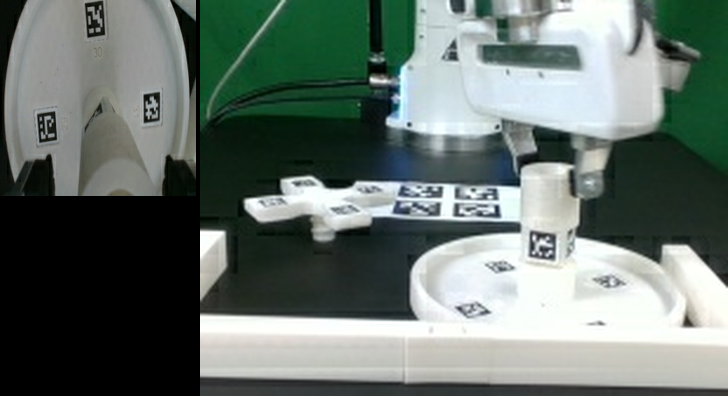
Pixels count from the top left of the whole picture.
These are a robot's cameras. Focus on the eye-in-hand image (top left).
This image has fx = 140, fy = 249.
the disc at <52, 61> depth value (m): 0.152
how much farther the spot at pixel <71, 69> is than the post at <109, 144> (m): 0.080
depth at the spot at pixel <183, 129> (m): 0.164
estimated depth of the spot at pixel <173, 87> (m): 0.167
